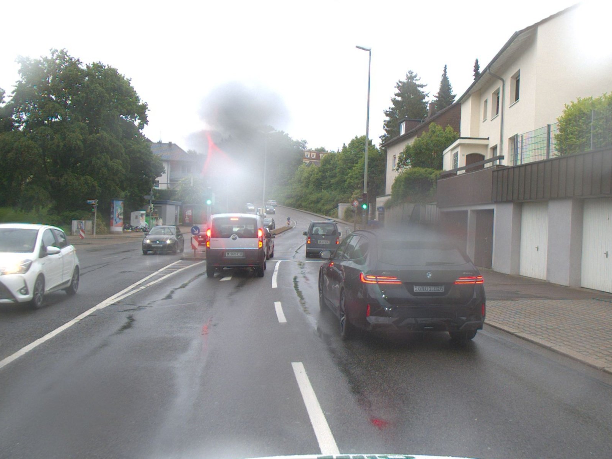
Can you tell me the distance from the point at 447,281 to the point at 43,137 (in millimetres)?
56738

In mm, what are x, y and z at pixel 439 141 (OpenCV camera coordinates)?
(8413, -5302, 38589)

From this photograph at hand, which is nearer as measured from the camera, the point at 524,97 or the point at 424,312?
the point at 424,312

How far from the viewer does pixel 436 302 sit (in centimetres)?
730

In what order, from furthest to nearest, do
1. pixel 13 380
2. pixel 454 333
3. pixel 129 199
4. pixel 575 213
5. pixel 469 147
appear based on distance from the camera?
pixel 129 199
pixel 469 147
pixel 575 213
pixel 454 333
pixel 13 380

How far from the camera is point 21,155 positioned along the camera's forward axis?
55649mm

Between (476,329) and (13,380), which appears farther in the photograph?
(476,329)

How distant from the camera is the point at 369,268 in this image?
24.2ft

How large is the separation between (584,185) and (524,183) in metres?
3.47

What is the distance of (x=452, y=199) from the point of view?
27269mm

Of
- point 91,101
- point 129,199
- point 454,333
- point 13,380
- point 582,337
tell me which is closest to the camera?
point 13,380

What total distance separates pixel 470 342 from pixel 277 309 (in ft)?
15.1

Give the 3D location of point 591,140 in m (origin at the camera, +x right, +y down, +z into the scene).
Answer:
(7.89, -2.35, 16.72)

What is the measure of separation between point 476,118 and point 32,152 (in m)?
40.1

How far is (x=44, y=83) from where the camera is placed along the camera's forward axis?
59052 millimetres

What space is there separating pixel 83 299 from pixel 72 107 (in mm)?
57264

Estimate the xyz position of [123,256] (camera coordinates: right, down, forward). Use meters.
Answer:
(-7.84, 1.09, 27.00)

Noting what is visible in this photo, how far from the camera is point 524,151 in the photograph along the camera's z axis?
25.8 metres

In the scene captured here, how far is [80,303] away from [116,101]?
62749 millimetres

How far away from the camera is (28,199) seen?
60310 millimetres

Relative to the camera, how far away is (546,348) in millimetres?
7803

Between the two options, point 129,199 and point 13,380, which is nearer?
point 13,380

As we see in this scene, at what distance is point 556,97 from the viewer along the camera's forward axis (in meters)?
24.3
